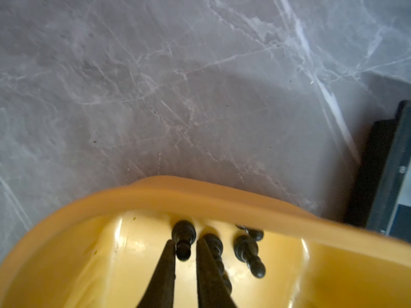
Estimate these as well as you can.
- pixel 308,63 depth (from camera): 11.5 centimetres.
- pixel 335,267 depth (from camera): 11.3 centimetres.
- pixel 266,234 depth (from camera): 12.1 centimetres.
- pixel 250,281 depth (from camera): 12.5 centimetres.
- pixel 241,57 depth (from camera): 11.0 centimetres.
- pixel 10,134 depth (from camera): 9.7 centimetres.
